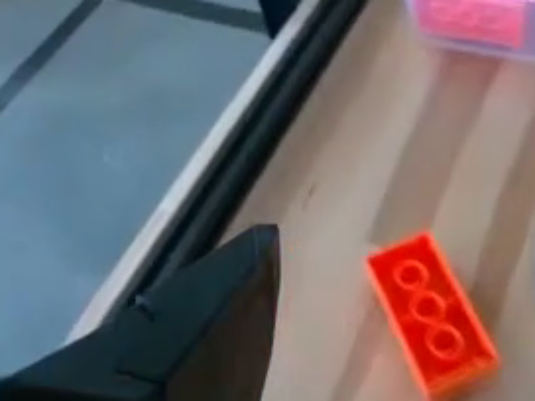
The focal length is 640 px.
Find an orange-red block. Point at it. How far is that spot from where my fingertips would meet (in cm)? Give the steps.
Where the fingertips would meet: pixel (419, 258), depth ≈ 11.0 cm
Orange-red block: pixel (445, 341), depth ≈ 26.2 cm
Forward = object depth - fingertip depth = 26.2 - 11.0 = 15.2 cm
Right of the fingertips ≈ 2.5 cm
Down from the fingertips ≈ 6.1 cm
Total distance = sqrt(forward^2 + right^2 + down^2) = sqrt(15.2^2 + 2.5^2 + 6.1^2) = 16.6 cm
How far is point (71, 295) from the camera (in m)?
1.254
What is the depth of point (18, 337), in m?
1.218
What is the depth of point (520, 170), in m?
0.329
